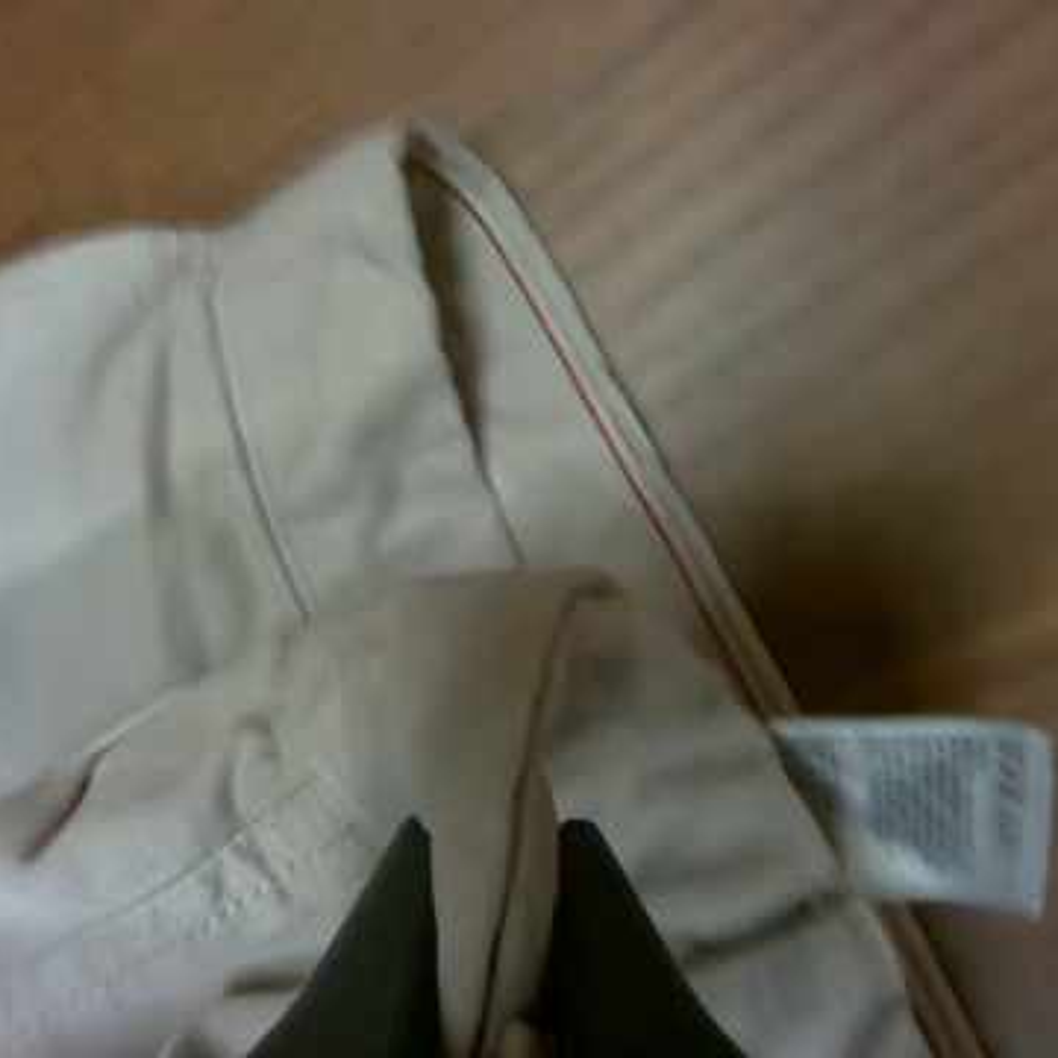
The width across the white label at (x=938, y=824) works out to 41 millimetres.
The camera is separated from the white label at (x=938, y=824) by 166 millimetres.
